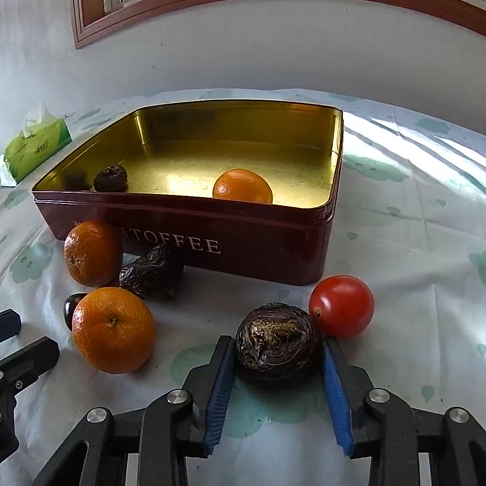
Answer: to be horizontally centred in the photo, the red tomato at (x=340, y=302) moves left.
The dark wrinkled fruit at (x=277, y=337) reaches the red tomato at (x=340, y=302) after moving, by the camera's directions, 2.7 cm to the right, 1.3 cm up and 1.0 cm forward.
